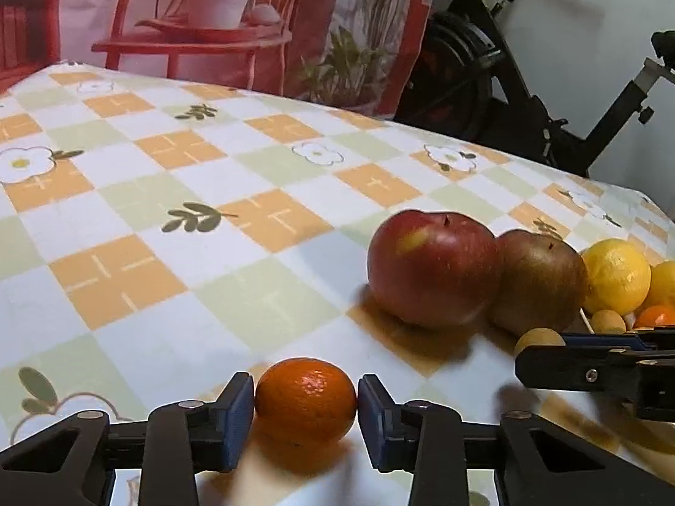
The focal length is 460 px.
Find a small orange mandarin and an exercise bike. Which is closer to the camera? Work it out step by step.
Small orange mandarin: at (303, 397), depth ≈ 14.2 cm
Exercise bike: at (446, 98), depth ≈ 132.0 cm
Compare the depths: 14.2 < 132.0
Answer: small orange mandarin
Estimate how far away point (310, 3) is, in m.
0.906
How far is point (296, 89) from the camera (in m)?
1.055
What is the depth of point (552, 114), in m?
1.320
